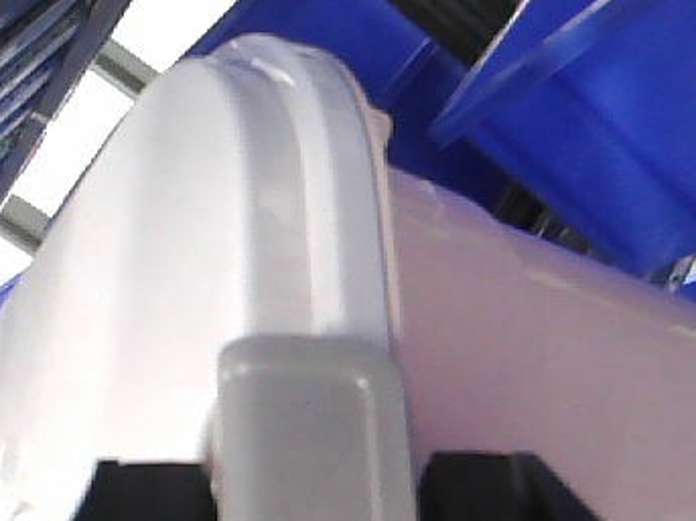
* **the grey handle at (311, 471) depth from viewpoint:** 10 cm
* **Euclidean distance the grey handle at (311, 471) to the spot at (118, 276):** 8 cm
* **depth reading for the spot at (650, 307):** 20 cm
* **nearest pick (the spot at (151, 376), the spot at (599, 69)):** the spot at (151, 376)
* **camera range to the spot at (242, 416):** 10 cm
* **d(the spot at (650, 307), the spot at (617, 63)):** 35 cm
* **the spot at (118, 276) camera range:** 17 cm
